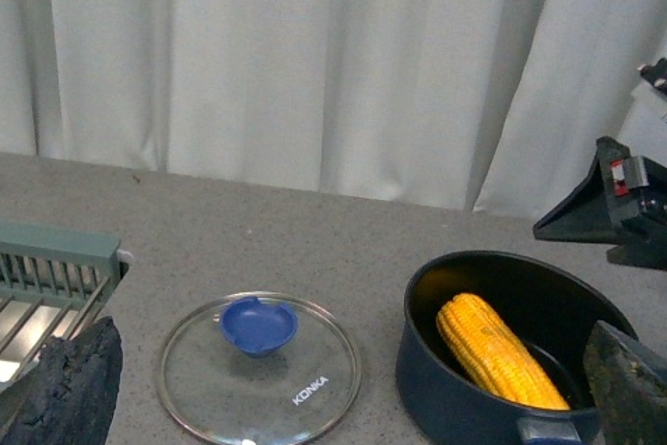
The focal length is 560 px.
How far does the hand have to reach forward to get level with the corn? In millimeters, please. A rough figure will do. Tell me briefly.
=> Approximately 241 millimeters.
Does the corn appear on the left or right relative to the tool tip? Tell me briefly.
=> Right, judging by the image.
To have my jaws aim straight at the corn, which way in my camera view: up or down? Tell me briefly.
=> Down, toward the corn.
